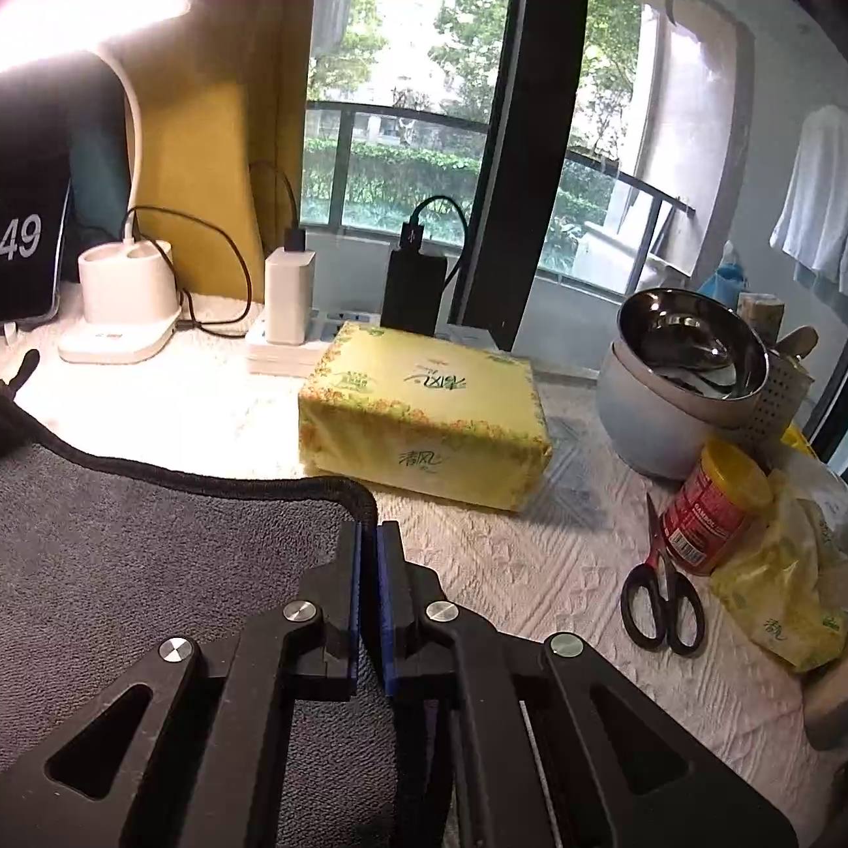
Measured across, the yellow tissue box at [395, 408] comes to 0.117 m.
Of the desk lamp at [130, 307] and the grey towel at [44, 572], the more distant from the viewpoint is the desk lamp.
